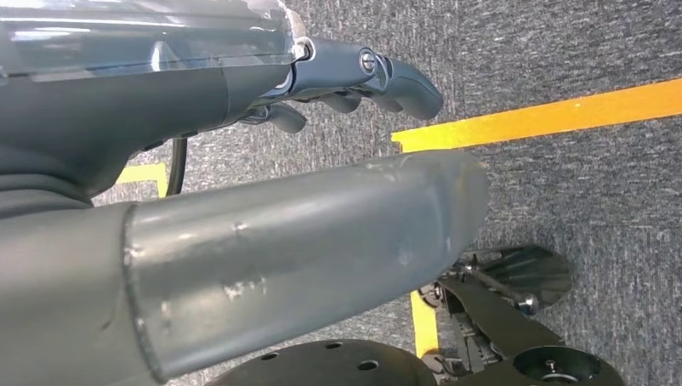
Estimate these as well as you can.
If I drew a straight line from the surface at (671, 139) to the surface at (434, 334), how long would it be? 23.8 cm
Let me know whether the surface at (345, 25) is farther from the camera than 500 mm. no
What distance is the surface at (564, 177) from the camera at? 27.3 cm
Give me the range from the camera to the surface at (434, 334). 34.3 cm
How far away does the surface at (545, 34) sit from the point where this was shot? 26.8 cm
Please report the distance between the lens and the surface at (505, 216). 29.8 cm
